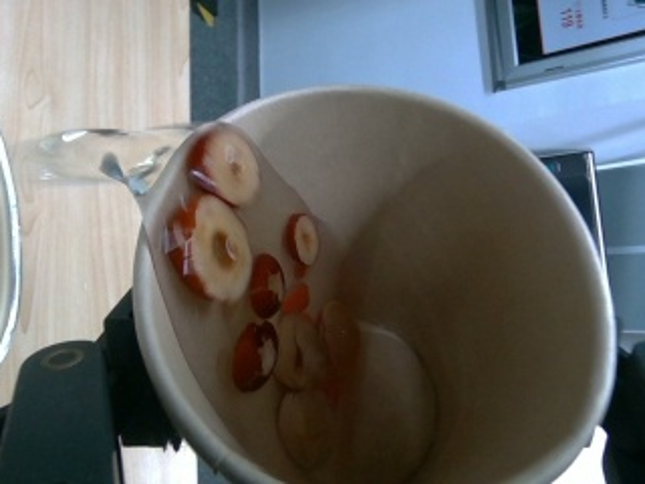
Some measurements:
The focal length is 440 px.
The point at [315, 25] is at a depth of 161.8 cm.
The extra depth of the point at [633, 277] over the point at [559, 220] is 170.0 cm.
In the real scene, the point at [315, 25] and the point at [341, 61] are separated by 19.2 cm, point to point.
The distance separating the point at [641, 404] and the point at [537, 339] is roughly 2.1 cm.
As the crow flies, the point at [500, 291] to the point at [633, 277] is 207.3 cm.
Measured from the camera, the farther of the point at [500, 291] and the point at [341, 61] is the point at [341, 61].
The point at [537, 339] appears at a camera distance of 8.3 cm.
